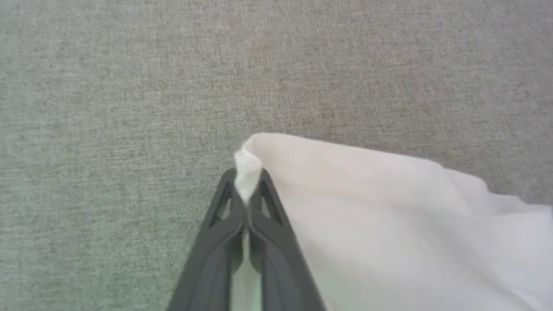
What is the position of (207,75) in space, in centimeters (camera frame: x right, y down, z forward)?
(-2.9, -3.3, 13.0)

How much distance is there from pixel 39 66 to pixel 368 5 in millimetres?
148

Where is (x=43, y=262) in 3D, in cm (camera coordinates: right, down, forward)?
(-8.2, 3.8, 10.8)

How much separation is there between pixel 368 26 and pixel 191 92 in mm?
86

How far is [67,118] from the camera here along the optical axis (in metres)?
0.12

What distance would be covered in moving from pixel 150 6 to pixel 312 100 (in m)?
0.08

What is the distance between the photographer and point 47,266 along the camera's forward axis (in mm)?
108

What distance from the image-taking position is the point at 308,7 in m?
0.14

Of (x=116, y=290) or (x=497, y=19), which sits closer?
(x=116, y=290)

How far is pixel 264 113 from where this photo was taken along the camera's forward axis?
0.13 meters

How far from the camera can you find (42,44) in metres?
0.12

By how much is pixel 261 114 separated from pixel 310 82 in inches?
1.01

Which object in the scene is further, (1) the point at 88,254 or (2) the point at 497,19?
(2) the point at 497,19

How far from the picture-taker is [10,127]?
116mm

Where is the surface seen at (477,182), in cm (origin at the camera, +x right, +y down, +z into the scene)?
(7.9, 1.0, 13.0)

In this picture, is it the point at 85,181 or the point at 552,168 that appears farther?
the point at 552,168

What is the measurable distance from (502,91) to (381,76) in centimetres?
5.6

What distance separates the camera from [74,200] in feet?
0.37

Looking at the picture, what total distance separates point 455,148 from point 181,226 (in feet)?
0.37

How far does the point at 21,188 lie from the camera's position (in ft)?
0.37

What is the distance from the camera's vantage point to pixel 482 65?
0.476ft
